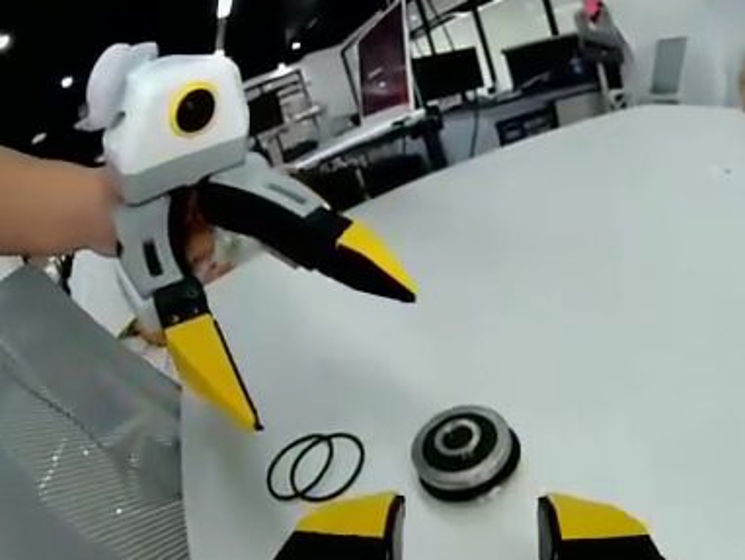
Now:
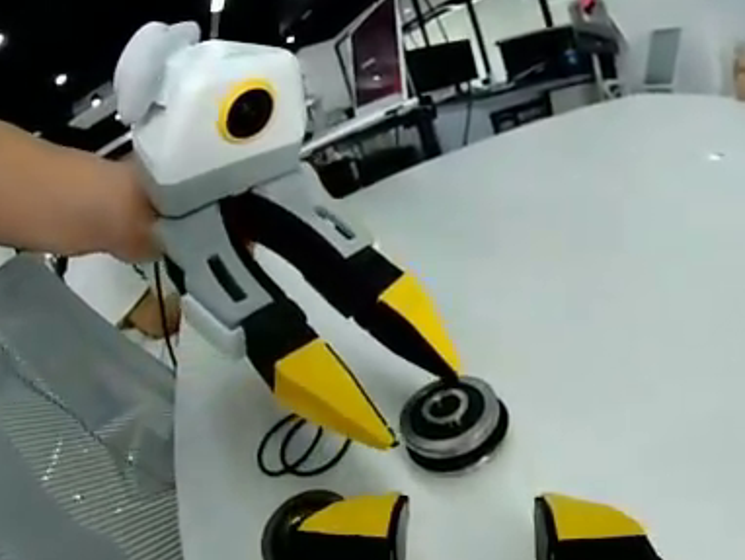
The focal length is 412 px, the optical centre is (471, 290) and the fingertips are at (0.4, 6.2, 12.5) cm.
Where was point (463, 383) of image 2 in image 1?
[474, 413]
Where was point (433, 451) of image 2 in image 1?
[446, 483]
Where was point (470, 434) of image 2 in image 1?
[483, 466]
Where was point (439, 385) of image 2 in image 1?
[450, 415]
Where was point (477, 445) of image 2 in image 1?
[490, 477]
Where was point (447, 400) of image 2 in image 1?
[459, 432]
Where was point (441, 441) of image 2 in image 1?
[454, 473]
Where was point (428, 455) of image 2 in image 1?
[440, 486]
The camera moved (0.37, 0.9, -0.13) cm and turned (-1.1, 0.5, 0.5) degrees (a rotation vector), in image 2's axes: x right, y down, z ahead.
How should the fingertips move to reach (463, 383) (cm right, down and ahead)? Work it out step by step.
Match in image 1: (474, 413)
Lens distortion: too large to triangulate
Depth by eye ~ 17.3 cm
Right of the camera = (x - centre x) * depth / focal length = (463 - 471) * 17.3 / 412 = -0.3 cm
Down from the camera = (y - centre y) * depth / focal length = (383 - 290) * 17.3 / 412 = 3.9 cm
From the fingertips = (right, down, depth) - fingertips = (-0.3, 3.9, 17.3) - (0.4, 6.2, 12.5) = (-0.7, -2.3, 4.8) cm
Between the fingers? no
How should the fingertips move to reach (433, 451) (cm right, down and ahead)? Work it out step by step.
Match in image 1: (446, 483)
Lens distortion: too large to triangulate
Depth by eye ~ 14.8 cm
Right of the camera ~ -1.4 cm
Down from the camera ~ 6.1 cm
From the fingertips = (right, down, depth) - fingertips = (-1.4, 6.1, 14.8) - (0.4, 6.2, 12.5) = (-1.8, -0.1, 2.3) cm
Between the fingers? no
